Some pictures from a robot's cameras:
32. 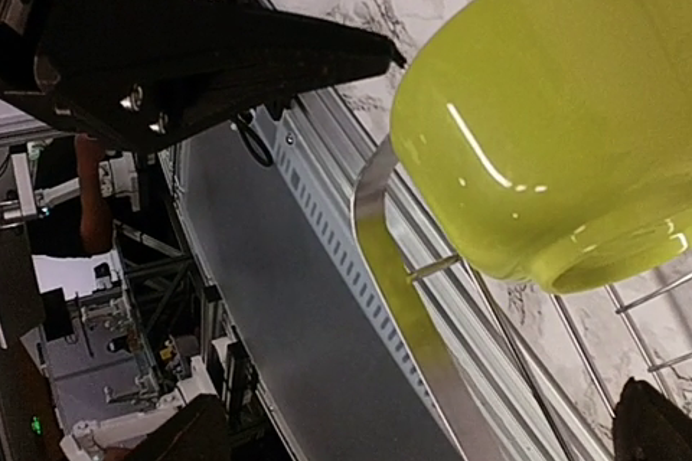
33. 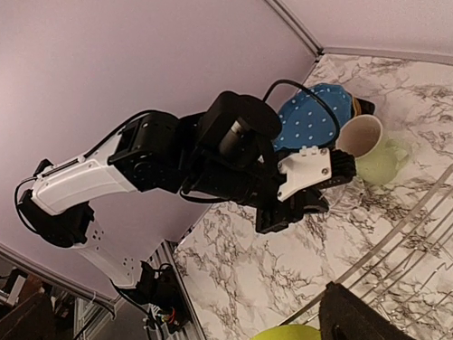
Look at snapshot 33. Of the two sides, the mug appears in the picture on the right.
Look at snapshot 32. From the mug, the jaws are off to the left as seen in the photo.
